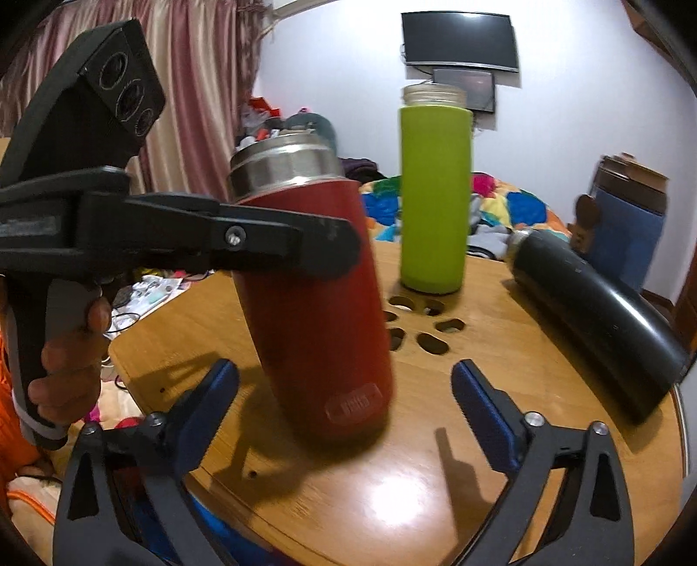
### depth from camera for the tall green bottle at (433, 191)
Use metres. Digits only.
0.195

